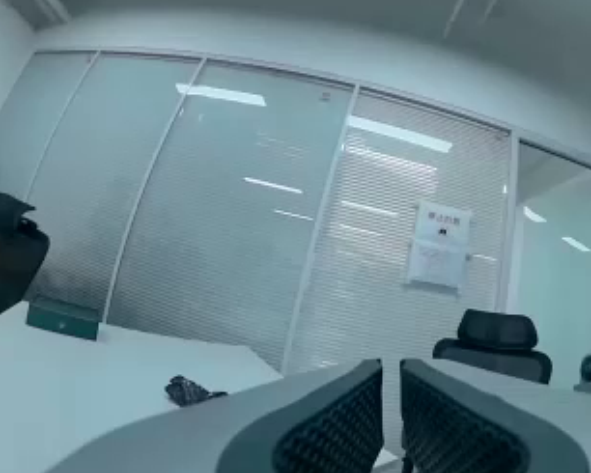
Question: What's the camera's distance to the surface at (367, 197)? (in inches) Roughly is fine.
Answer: Around 61 in.

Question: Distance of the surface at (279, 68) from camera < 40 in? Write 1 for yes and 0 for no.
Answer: 0

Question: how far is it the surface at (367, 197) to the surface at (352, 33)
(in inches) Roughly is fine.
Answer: Around 49 in.

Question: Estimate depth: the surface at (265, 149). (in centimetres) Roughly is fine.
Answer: Around 169 cm.

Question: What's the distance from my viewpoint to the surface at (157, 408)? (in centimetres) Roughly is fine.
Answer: Around 65 cm.

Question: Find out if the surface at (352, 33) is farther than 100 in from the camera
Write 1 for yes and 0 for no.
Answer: 0

